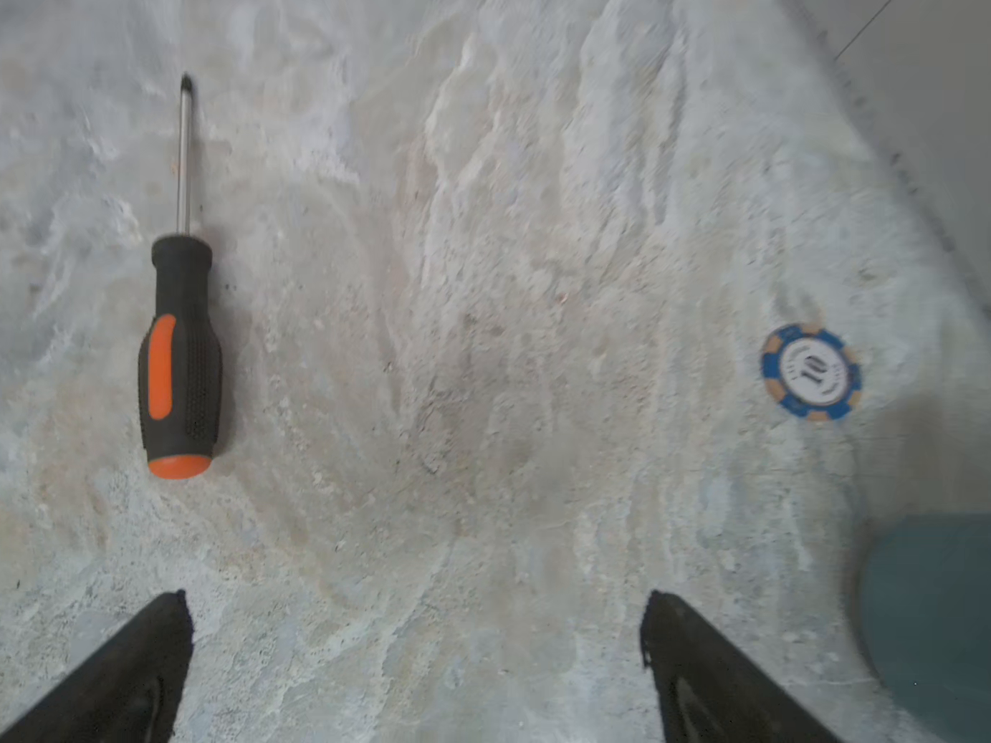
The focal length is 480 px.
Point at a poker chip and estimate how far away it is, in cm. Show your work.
Pixel: (811, 371)
Edges: (761, 366), (861, 379)
Span in pixels = sqrt((861 - 761)**2 + (379 - 366)**2) = 101 px
Physical span ~ 4.2 cm
Distance from the camera = focal length * physical span / span in pixels = 480 * 4.2 / 101 = 20.0 cm
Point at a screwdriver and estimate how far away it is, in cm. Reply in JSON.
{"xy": [183, 345], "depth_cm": 18.9}
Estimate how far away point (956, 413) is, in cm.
20.2
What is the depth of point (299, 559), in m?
0.191
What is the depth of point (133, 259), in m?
0.233
